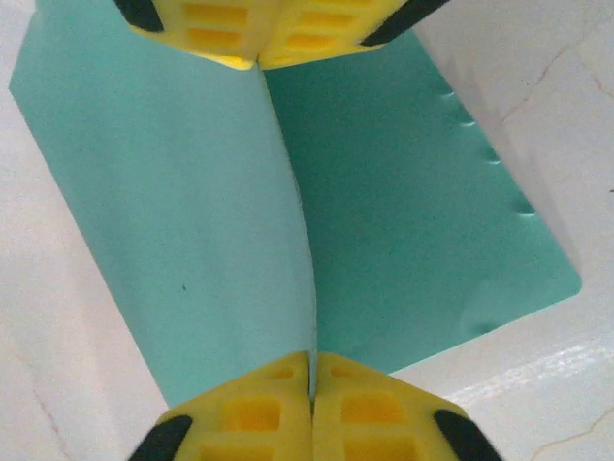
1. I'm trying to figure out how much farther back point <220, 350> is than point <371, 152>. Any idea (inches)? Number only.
2.1
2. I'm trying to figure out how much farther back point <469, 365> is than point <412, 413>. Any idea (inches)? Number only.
4.7
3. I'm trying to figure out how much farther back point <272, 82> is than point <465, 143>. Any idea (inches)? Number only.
1.4
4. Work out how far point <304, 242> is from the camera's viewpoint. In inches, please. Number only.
8.3
